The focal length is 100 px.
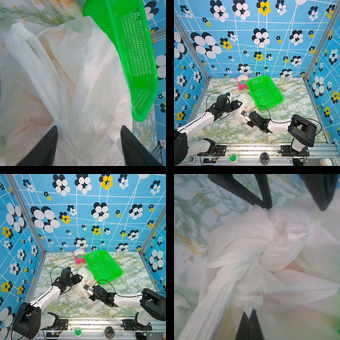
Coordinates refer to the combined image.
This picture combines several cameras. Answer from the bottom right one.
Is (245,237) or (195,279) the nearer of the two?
(245,237)

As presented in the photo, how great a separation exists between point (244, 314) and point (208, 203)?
0.843ft

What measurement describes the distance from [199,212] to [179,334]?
0.215 meters

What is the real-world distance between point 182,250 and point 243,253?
0.143 metres

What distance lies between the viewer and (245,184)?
1.084 ft

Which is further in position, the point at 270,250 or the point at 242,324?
the point at 270,250

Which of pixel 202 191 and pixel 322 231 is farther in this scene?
pixel 202 191

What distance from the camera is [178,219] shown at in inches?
7.54

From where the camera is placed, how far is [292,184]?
17.24 inches

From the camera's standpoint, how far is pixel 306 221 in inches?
3.99

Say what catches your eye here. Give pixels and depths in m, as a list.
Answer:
- knot (267,250): 0.104 m

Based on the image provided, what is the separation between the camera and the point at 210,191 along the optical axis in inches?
10.27

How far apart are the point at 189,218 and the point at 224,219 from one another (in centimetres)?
7.4

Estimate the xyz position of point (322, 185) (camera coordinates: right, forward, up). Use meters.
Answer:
(0.042, 0.069, 0.044)

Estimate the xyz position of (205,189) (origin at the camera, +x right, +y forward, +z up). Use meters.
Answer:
(-0.140, 0.258, 0.172)

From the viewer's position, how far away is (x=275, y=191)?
0.368 meters

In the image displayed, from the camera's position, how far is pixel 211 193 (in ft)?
0.843

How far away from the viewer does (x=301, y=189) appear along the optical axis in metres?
0.445
